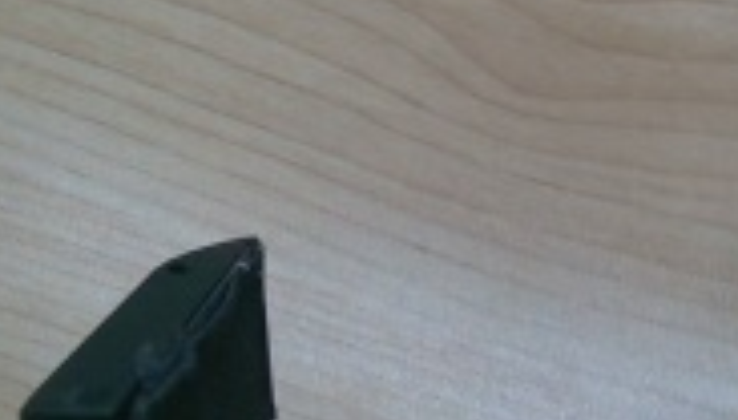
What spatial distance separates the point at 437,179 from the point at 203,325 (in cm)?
7.4

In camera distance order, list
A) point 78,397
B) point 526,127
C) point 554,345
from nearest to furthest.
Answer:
1. point 78,397
2. point 554,345
3. point 526,127

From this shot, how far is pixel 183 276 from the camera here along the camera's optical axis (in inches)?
3.55

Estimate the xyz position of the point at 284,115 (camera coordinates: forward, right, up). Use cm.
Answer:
(16.0, -1.4, 1.7)

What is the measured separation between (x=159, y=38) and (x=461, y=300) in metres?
0.080

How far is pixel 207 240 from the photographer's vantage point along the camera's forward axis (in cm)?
15.0

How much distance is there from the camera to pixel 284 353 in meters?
0.138

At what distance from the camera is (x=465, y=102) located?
0.156 m

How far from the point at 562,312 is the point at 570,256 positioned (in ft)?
0.033

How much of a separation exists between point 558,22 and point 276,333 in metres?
0.077

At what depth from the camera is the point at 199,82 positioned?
167 millimetres

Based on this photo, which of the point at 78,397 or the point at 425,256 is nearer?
the point at 78,397

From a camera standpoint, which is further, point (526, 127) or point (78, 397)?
point (526, 127)

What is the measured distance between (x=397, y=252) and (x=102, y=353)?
0.073 metres

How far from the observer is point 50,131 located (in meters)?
0.166

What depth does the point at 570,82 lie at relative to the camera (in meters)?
0.155

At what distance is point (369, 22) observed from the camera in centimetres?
16.8

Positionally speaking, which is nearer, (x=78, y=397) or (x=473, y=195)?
(x=78, y=397)

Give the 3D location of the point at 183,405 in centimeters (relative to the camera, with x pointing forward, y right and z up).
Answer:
(7.5, -1.5, -1.6)

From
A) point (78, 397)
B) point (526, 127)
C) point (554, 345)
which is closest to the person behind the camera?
point (78, 397)

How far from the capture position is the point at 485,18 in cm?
16.5

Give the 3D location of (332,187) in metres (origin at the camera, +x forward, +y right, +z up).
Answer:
(0.151, -0.006, 0.004)
